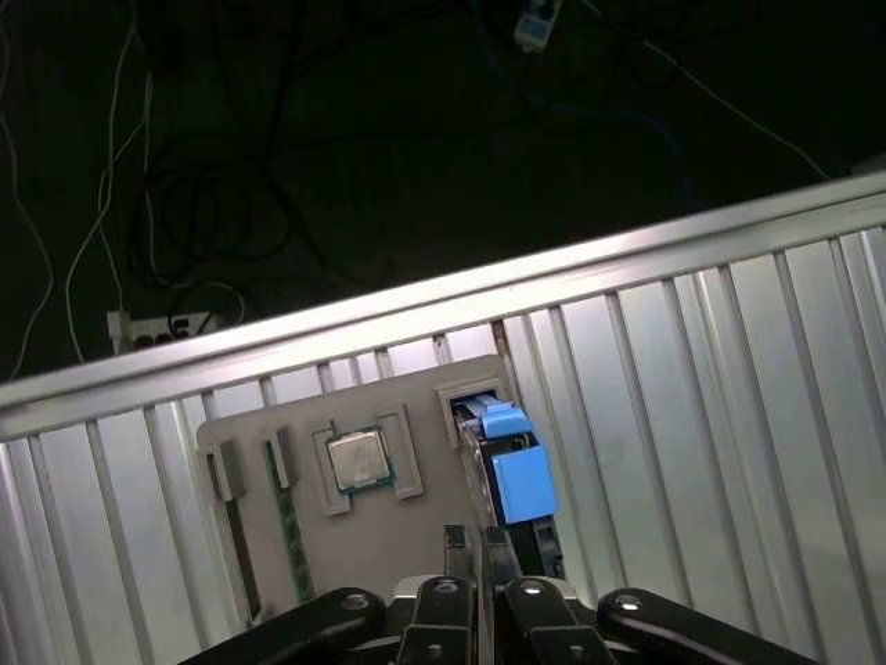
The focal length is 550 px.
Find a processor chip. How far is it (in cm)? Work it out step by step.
Pixel: (357, 453)
Opposite edges: (353, 433), (367, 488)
Apparent size = √((367 − 353)² + (488 − 433)²) = 57 px
True size ≈ 3.6 cm
Distance = focal length × true size ÷ apparent size = 550 × 3.6 ÷ 57 = 34.7 cm
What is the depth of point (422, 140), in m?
1.206
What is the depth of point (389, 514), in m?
0.357
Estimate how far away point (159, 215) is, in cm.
120.9
